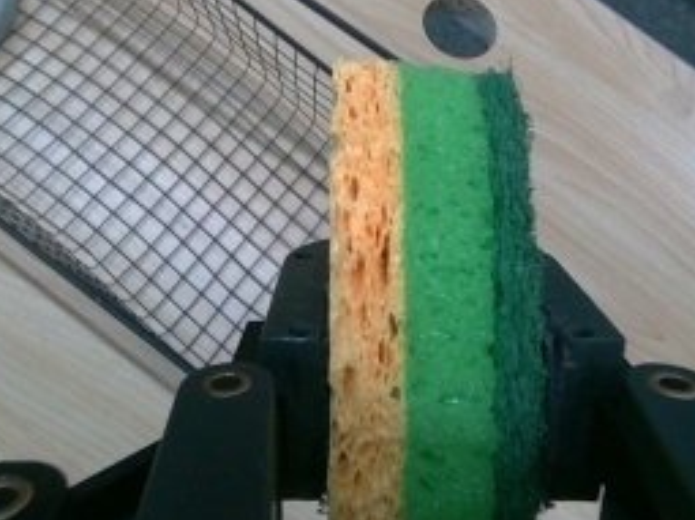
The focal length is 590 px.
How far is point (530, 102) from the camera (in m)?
0.376
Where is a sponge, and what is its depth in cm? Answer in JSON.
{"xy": [434, 260], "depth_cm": 7.2}
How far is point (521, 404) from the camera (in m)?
0.070
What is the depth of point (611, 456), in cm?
7.3
